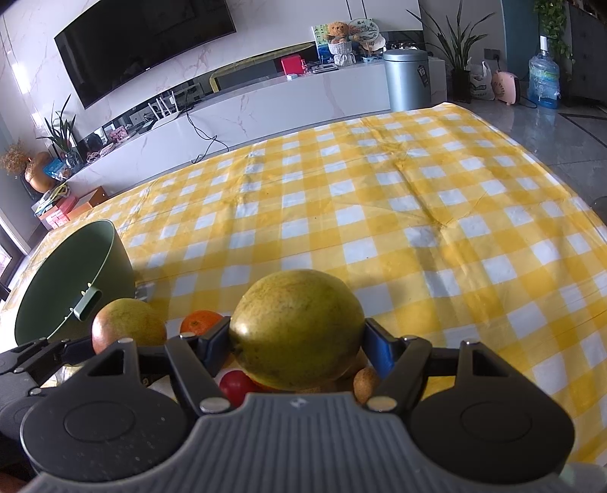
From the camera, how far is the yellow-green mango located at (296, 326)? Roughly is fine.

11 centimetres

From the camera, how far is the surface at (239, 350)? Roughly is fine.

12 centimetres

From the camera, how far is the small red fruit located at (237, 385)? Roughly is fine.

18 centimetres

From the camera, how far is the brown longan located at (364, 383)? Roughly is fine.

16 centimetres

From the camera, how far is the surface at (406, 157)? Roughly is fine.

37 centimetres

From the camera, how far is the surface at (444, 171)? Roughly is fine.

32 centimetres

